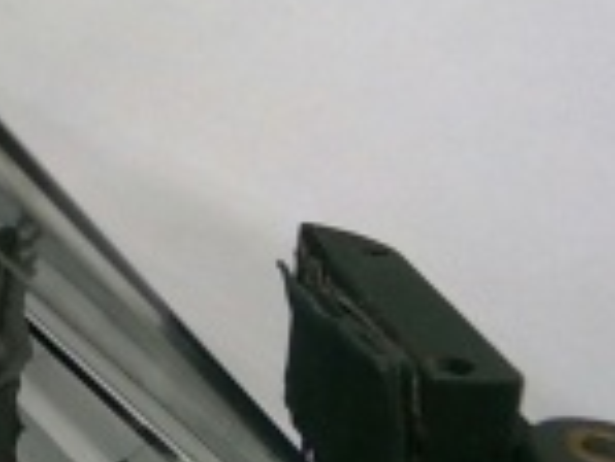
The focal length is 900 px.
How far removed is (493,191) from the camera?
0.255 metres

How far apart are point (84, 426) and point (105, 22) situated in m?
0.199

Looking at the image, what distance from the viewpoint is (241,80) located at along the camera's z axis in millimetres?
310

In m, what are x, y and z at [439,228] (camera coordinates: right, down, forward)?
(0.032, 0.000, 0.246)

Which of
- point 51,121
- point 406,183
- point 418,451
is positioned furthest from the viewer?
point 51,121

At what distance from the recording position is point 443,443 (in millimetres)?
78

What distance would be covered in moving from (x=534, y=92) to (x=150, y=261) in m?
0.123

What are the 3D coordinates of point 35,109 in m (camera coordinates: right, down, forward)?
(-0.097, -0.044, 0.312)

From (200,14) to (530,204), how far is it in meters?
0.157

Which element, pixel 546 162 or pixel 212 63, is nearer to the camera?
pixel 546 162

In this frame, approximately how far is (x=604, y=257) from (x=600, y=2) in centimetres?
11.7

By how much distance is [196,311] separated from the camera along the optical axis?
23.1 cm

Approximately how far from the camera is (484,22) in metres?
0.316

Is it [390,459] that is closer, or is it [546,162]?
[390,459]

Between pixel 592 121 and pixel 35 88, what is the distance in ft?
0.605

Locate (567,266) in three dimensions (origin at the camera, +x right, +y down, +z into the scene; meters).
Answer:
(0.059, 0.008, 0.233)

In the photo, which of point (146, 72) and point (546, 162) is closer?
point (546, 162)

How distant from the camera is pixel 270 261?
0.243 m

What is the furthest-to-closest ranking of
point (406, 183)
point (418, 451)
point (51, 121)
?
1. point (51, 121)
2. point (406, 183)
3. point (418, 451)

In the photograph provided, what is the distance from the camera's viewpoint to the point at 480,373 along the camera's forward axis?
0.257 feet

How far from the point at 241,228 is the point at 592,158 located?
0.093 m

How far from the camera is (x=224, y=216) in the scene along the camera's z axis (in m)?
0.258

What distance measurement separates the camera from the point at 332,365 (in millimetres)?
91
